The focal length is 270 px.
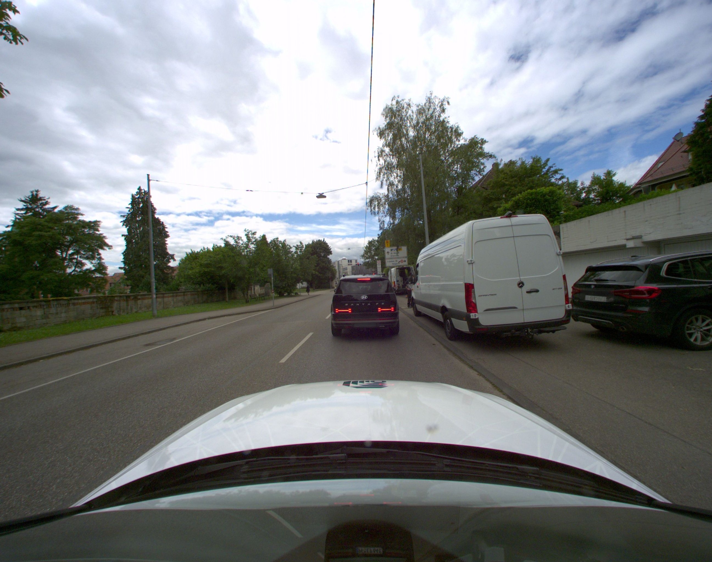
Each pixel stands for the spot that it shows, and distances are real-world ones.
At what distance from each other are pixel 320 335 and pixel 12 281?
5527 cm

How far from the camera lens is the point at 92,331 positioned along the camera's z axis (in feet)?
36.8

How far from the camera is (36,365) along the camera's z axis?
261 inches

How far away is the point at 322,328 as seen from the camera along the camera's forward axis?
8748 mm

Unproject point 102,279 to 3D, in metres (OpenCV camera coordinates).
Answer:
(-43.70, 0.06, 45.08)

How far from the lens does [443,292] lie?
21.4 feet

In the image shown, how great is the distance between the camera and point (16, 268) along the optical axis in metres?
35.8

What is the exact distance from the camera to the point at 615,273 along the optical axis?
5989 millimetres

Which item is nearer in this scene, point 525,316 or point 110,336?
point 525,316

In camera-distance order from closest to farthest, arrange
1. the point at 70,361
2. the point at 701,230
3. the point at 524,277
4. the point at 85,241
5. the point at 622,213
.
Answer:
the point at 524,277
the point at 70,361
the point at 701,230
the point at 622,213
the point at 85,241

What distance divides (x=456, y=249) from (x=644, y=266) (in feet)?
10.5

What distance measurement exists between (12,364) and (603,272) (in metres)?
13.9

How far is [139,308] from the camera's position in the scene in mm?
18412

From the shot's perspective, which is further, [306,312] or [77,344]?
[306,312]

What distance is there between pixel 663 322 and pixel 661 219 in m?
6.13

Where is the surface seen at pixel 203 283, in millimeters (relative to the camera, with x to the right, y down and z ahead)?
(-17136, 487, 29023)

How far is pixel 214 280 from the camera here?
88.7 ft

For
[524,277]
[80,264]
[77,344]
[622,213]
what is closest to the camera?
[524,277]

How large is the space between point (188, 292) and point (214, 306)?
4045 mm

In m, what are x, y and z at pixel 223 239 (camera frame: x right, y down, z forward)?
(-11.74, -3.33, 22.68)

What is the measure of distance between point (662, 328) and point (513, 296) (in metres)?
2.37

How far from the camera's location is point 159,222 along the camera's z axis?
159 ft
